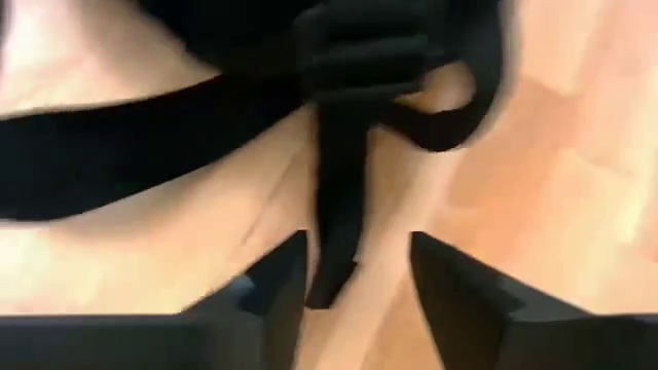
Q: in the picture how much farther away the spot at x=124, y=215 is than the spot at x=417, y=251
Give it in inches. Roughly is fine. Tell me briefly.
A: Roughly 3 inches farther from the camera.
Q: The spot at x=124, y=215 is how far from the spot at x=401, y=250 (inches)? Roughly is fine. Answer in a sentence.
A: I get 6 inches.
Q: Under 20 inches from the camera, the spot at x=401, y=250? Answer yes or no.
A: Yes
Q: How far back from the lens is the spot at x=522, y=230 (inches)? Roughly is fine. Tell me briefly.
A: Approximately 7 inches.
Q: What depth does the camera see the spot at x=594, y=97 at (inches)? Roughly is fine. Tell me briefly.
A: Maybe 8 inches.
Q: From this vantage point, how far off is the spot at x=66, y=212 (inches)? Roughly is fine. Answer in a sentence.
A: The spot at x=66, y=212 sits about 7 inches away.
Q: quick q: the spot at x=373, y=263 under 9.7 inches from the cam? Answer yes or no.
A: Yes
